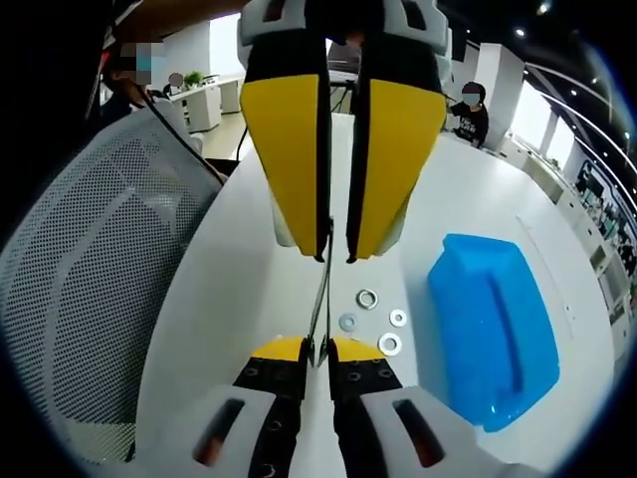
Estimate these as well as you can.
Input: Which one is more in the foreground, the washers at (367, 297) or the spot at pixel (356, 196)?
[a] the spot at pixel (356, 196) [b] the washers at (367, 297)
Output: a
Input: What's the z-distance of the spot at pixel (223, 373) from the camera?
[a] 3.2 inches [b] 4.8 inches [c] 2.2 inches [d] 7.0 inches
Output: b
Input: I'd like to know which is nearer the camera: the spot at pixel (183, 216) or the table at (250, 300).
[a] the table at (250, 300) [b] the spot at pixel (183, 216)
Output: a
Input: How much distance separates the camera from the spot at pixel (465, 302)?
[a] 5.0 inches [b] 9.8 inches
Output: a
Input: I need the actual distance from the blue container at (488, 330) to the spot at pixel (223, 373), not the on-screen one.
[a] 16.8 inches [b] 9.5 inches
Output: b
